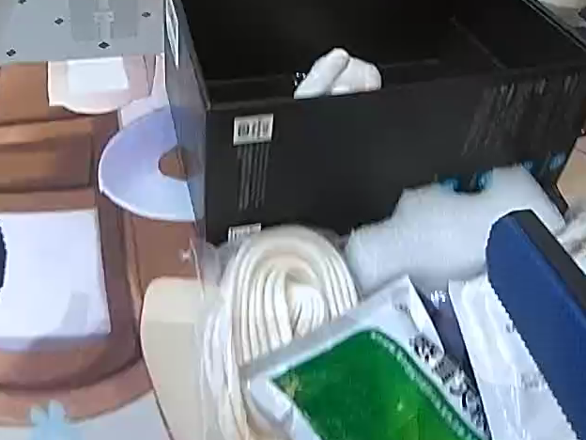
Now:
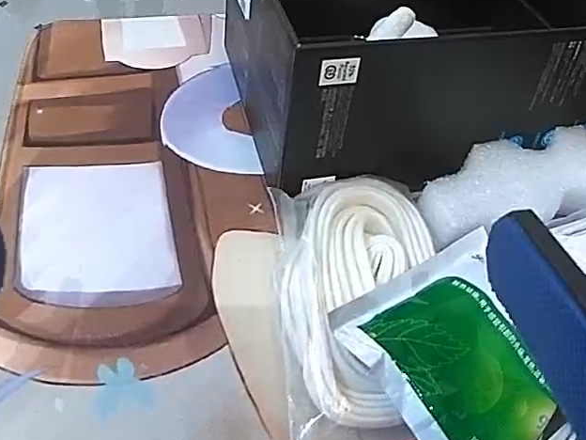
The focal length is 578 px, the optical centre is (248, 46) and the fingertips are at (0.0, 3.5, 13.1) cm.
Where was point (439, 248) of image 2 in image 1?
[361, 298]
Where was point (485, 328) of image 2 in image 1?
[401, 380]
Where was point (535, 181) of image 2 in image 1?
[466, 228]
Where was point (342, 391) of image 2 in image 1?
out of view
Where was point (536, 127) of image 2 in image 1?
[472, 168]
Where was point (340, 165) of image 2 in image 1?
[266, 213]
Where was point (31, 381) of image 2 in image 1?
out of view
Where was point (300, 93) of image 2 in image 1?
[214, 151]
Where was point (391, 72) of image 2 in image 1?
[310, 126]
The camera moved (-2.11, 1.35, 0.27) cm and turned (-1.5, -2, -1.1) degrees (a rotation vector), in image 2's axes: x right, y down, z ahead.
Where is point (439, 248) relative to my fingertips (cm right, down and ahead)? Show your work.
In image 1: (361, 298)
Lens distortion: too large to triangulate
Estimated depth ≈ 18.4 cm
Right of the camera ≈ 6.6 cm
Down from the camera ≈ 7.0 cm
Offset = (right, down, depth) - fingertips = (6.6, 7.0, 18.4) - (0.0, 3.5, 13.1) = (6.6, 3.5, 5.3) cm
Between the fingers? no
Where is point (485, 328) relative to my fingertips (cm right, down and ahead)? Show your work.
In image 1: (401, 380)
Lens distortion: too large to triangulate
Estimated depth ≈ 14.4 cm
Right of the camera ≈ 6.9 cm
Down from the camera ≈ 8.2 cm
Offset = (right, down, depth) - fingertips = (6.9, 8.2, 14.4) - (0.0, 3.5, 13.1) = (6.9, 4.7, 1.3) cm
Between the fingers? no
